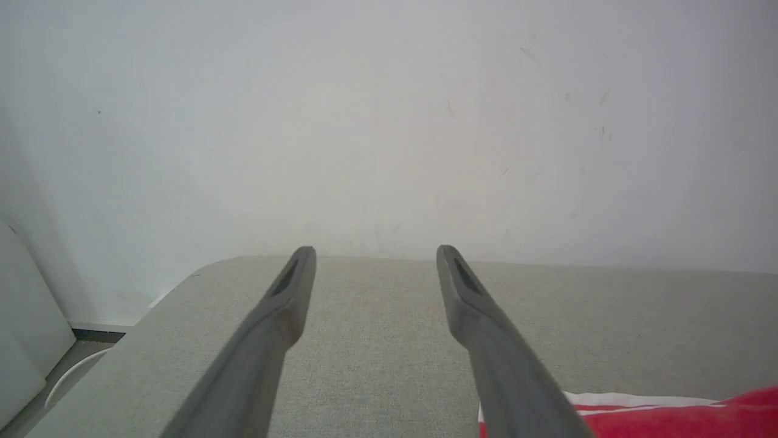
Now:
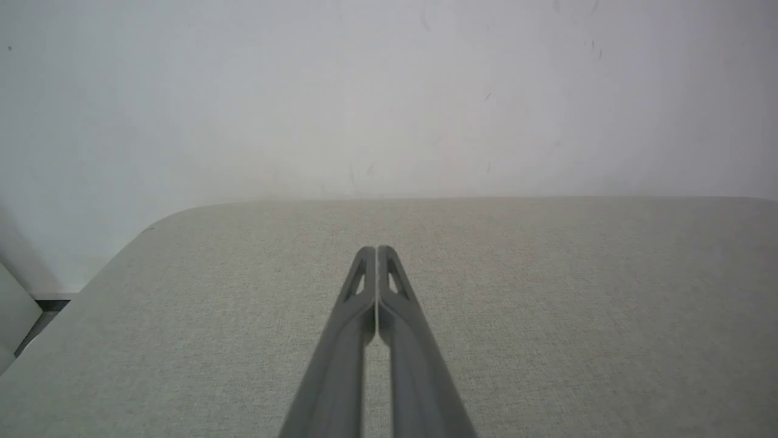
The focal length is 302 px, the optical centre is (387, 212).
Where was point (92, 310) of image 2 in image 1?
[146, 349]
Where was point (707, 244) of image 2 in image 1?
[720, 323]
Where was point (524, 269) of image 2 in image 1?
[537, 340]
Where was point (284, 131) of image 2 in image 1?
[320, 192]
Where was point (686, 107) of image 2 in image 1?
[700, 183]
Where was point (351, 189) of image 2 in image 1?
[376, 246]
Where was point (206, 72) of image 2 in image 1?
[259, 140]
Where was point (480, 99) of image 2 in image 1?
[499, 171]
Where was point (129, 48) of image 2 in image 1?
[198, 117]
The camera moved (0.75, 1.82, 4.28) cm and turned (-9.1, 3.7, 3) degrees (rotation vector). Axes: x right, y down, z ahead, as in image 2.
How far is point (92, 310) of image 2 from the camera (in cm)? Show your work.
In image 1: (146, 349)
Lens distortion: too large to triangulate
Depth ≈ 26.6 cm
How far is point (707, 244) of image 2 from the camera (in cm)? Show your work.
In image 1: (720, 323)
Lens distortion: too large to triangulate
Depth ≈ 32.7 cm
